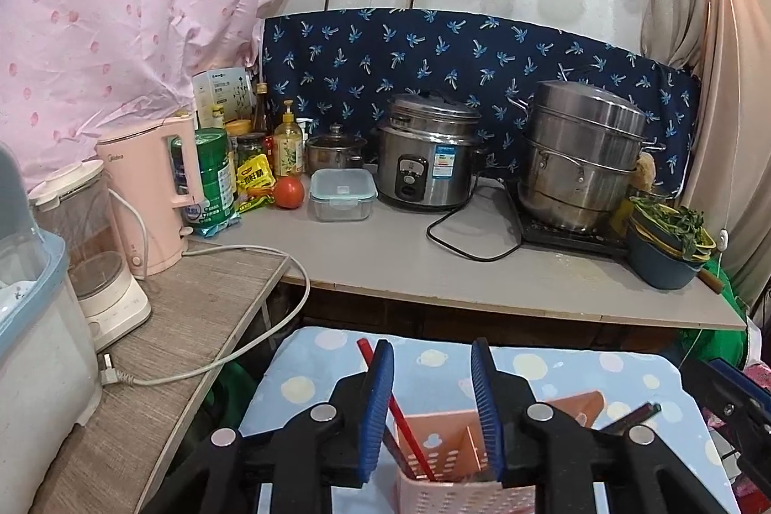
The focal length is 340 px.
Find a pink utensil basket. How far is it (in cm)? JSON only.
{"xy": [425, 505], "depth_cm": 22.6}
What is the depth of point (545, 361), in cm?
49.3
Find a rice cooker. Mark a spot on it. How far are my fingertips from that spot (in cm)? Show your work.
Where the fingertips would meet: pixel (430, 347), depth ≈ 13.1 cm
Rice cooker: pixel (431, 151), depth ≈ 73.2 cm
Forward = object depth − fingertip depth = 73.2 − 13.1 = 60.1 cm
Right of the fingertips ≈ 0.1 cm
Down from the fingertips ≈ -27.5 cm
Straight-line distance = √(forward² + right² + down²) = √(60.1² + 0.1² + (-27.5)²) = 66.1 cm
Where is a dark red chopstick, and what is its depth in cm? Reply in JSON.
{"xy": [364, 345], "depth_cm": 21.8}
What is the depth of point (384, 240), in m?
0.686
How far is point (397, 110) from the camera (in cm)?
73.1
